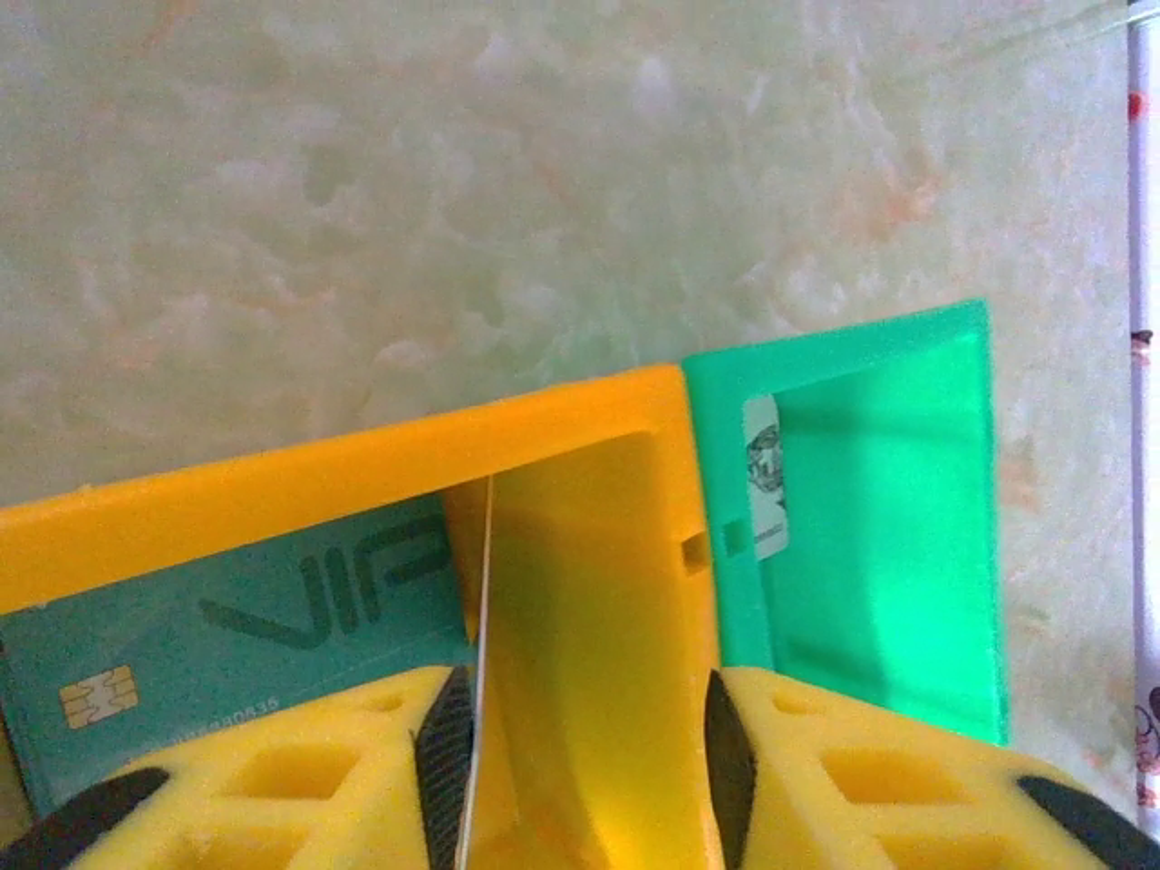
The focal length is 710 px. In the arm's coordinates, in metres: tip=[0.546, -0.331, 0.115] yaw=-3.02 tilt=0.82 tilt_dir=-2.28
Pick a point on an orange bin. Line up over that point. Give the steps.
Orange bin: pixel (600, 544)
Going straight down, the gripper lands at: (363, 567)
Error right in the image ≈ 0.030 m
Error up in the image ≈ 0.008 m
Image right, in the arm's axes = (cos(yaw), sin(yaw)) = (cos(-3.02), sin(-3.02)) = (-0.993, -0.121)
Image up, in the arm's axes = (-sin(yaw), cos(yaw)) = (0.121, -0.993)
Move = error right * image right + error up * image up = 0.030 * (-0.993, -0.121) + 0.008 * (0.121, -0.993) = (-0.029, -0.012) m
Target = tip + move = (0.546, -0.331) + (-0.029, -0.012) = (0.517, -0.343) m
Distance to move = sqrt((-0.029)^2 + (-0.012)^2) = 0.031 m
Already lined up (within 0.02 m)? 0.031 >= 0.02, so no
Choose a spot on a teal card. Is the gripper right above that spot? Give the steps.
Teal card: pixel (236, 635)
Going straight down, the gripper lands at: (363, 567)
Error right in the image ≈ -0.027 m
Error up in the image ≈ -0.012 m
Image right, in the arm's axes = (cos(yaw), sin(yaw)) = (cos(-3.02), sin(-3.02)) = (-0.993, -0.121)
Image up, in the arm's axes = (-sin(yaw), cos(yaw)) = (0.121, -0.993)
Move = error right * image right + error up * image up = -0.027 * (-0.993, -0.121) + (-0.012) * (0.121, -0.993) = (0.025, 0.015) m
Target = tip + move = (0.546, -0.331) + (0.025, 0.015) = (0.571, -0.316) m
Distance to move = sqrt(0.025^2 + 0.015^2) = 0.029 m
Lined up (within 0.02 m)? 0.029 >= 0.02, so no
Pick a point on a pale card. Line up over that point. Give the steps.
Pale card: pixel (765, 475)
Going straight down, the gripper lands at: (363, 567)
Error right in the image ≈ 0.140 m
Error up in the image ≈ 0.017 m
Image right, in the arm's axes = (cos(yaw), sin(yaw)) = (cos(-3.02), sin(-3.02)) = (-0.993, -0.121)
Image up, in the arm's axes = (-sin(yaw), cos(yaw)) = (0.121, -0.993)
Move = error right * image right + error up * image up = 0.140 * (-0.993, -0.121) + 0.017 * (0.121, -0.993) = (-0.137, -0.034) m
Target = tip + move = (0.546, -0.331) + (-0.137, -0.034) = (0.409, -0.365) m
Distance to move = sqrt((-0.137)^2 + (-0.034)^2) = 0.141 m
Already lined up (within 0.02 m)? 0.141 >= 0.02, so no
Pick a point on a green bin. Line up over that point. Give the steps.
Green bin: pixel (889, 528)
Going straight down, the gripper lands at: (363, 567)
Error right in the image ≈ 0.157 m
Error up in the image ≈ 0.002 m
Image right, in the arm's axes = (cos(yaw), sin(yaw)) = (cos(-3.02), sin(-3.02)) = (-0.993, -0.121)
Image up, in the arm's axes = (-sin(yaw), cos(yaw)) = (0.121, -0.993)
Move = error right * image right + error up * image up = 0.157 * (-0.993, -0.121) + 0.002 * (0.121, -0.993) = (-0.156, -0.021) m
Target = tip + move = (0.546, -0.331) + (-0.156, -0.021) = (0.390, -0.352) m
Distance to move = sqrt((-0.156)^2 + (-0.021)^2) = 0.157 m
Already lined up (within 0.02 m)? 0.157 >= 0.02, so no
